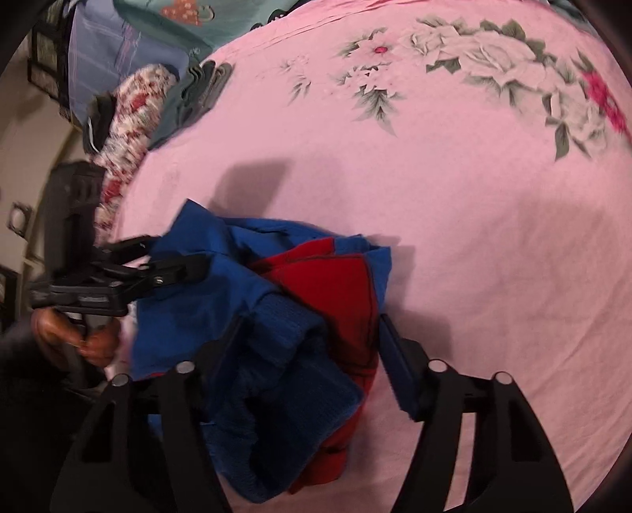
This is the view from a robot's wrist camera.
Operator: What's the camera depth reading for the surface at <418, 195>?
Robot: The distance from the camera to the surface at <418, 195> comes out to 0.132 metres.
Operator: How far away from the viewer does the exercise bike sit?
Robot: I don't see an exercise bike.
Operator: The surface at <510, 206> — depth?
Robot: Looking through the camera, the surface at <510, 206> is about 0.101 metres away.
Operator: Find the red panel and give the pixel.
Robot: <336, 276>
